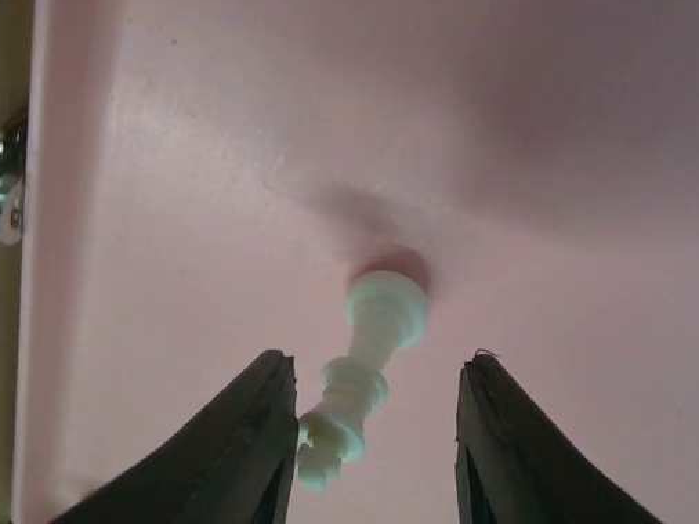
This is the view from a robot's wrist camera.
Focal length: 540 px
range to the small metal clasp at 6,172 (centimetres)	10.2
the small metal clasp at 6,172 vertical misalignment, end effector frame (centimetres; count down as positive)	-3.1
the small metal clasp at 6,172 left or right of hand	left
